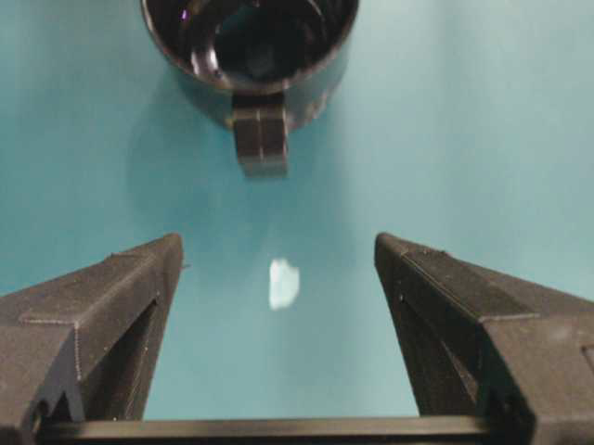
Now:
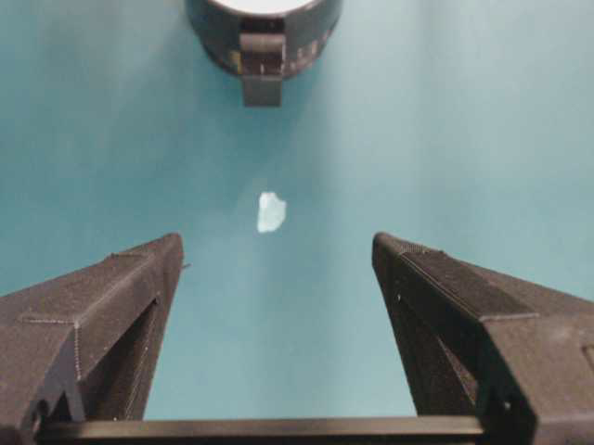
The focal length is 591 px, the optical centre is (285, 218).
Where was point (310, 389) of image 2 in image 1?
out of view
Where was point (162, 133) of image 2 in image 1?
[160, 203]
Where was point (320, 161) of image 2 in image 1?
[337, 222]
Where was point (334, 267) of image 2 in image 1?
[360, 342]
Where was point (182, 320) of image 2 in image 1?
[197, 412]
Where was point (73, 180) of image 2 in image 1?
[67, 264]
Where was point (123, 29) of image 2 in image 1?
[107, 87]
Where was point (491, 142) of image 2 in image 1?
[530, 185]
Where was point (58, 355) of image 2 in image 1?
on the gripper
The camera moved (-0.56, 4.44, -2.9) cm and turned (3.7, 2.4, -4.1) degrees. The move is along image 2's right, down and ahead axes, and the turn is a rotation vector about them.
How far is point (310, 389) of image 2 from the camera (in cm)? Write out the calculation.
In image 1: out of view, so can't triangulate
Estimated depth ≈ 25.2 cm
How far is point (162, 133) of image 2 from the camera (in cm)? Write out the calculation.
In image 1: (160, 203)
Lens distortion: small
Without the rotation = (160, 203) rotated by (-3.7, -2.4, 4.1) degrees = (134, 231)
Shift in y = 231 - 133 = 98 px
Pixels from centre = 231 - 218 = 13 px
Depth = (focal length × move down - pixels from centre × move ahead) / shift = (591 × 4.44 - 13 × (-2.9)) / 98 = (2624.04 - (-37.7)) / 98 = 2661.74 / 98 = 27.2 cm
